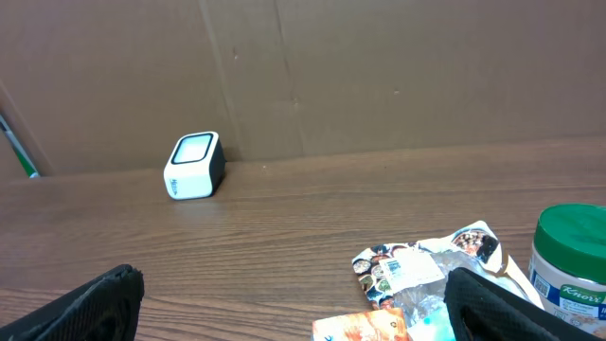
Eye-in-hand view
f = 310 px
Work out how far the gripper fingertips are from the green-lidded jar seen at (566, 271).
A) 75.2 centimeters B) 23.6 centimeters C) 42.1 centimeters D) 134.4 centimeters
B
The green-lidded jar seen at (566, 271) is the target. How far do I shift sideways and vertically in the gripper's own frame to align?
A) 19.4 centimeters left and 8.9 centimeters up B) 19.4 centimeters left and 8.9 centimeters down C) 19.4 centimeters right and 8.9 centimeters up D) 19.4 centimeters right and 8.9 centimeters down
D
